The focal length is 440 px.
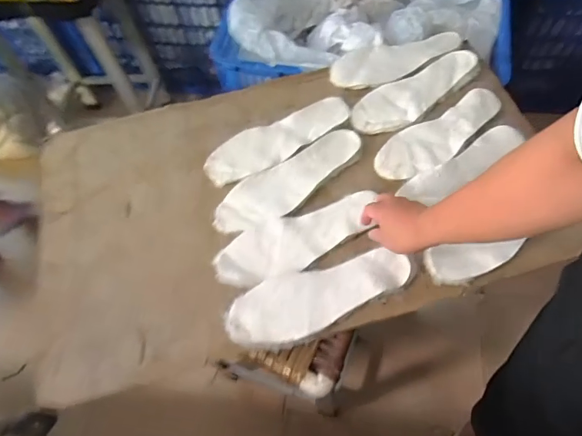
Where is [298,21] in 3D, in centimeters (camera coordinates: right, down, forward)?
(2.0, -47.3, 106.3)

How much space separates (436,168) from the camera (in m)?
0.691

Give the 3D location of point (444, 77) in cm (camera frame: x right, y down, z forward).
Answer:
(27.7, -25.2, 78.5)

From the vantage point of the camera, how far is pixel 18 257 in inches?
54.62

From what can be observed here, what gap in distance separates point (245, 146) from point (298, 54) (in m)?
0.267

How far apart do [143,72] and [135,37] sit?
131 mm

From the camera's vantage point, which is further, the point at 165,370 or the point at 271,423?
the point at 271,423

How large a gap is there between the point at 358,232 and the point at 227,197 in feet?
0.702

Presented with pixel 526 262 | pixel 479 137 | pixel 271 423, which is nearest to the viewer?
pixel 526 262

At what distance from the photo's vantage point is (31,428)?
0.789 meters

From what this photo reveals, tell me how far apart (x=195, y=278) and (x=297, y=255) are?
153 millimetres

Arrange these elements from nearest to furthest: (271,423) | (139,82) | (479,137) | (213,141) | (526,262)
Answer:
(526,262), (479,137), (213,141), (271,423), (139,82)

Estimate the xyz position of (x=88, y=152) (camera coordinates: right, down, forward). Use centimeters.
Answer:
(-34.4, -11.2, 77.3)

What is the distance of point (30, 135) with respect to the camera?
1.532 m

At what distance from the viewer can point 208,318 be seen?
2.070ft

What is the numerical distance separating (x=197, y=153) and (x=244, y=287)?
280 millimetres

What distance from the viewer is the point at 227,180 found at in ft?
2.390

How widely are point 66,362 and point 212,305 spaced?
0.200 meters

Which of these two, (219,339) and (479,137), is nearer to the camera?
(219,339)

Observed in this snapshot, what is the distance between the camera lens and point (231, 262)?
0.650 meters

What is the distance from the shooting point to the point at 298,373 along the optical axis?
24.37 inches

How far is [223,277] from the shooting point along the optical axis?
0.641 m
